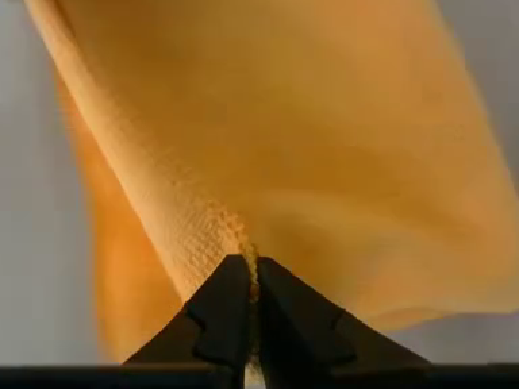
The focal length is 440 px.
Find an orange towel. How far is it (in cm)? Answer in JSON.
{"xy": [276, 111], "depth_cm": 16.1}
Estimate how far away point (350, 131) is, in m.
0.157
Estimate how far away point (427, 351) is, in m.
0.151
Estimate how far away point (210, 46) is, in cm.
16.8
